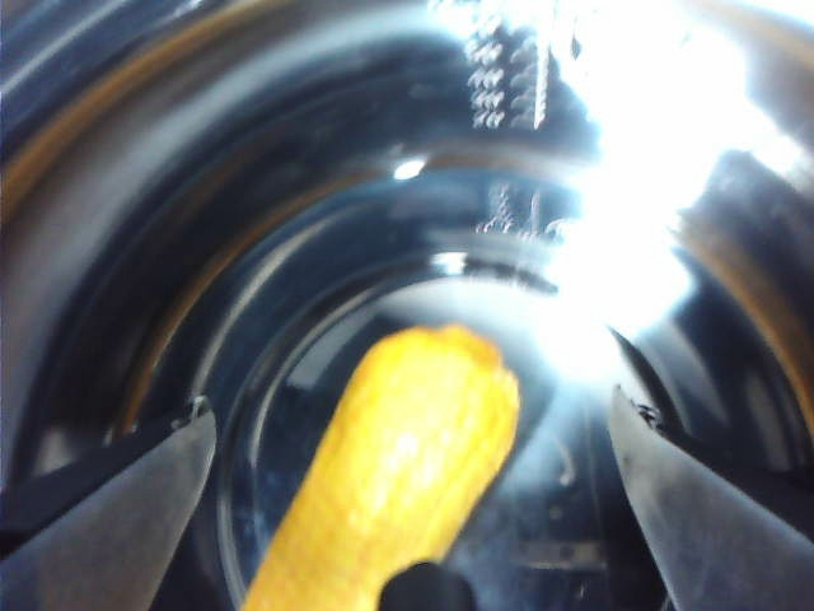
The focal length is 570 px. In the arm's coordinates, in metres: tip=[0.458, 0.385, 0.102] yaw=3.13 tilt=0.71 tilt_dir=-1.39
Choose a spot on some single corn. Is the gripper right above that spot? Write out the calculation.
Single corn: at (401, 472)
Spot straight below the gripper: (416, 414)
Offset right in the image: about -0.002 m
Offset up in the image: about -0.013 m
Image right, in the arm's axes = (cos(yaw), sin(yaw)) = (cos(3.13), sin(3.13)) = (-1.000, 0.012)
Image up, in the arm's axes = (-sin(yaw), cos(yaw)) = (-0.012, -1.000)
Move = offset right * image right + offset up * image up = -0.002 * (-1.000, 0.012) + (-0.013) * (-0.012, -1.000) = (0.002, 0.013) m
New position = tip + move = (0.458, 0.385) + (0.002, 0.013) = (0.460, 0.398) m
Length of the move = sqrt(0.002^2 + 0.013^2) = 0.013 m
Lined up (within 0.02 m)? 0.013 < 0.02, so yes
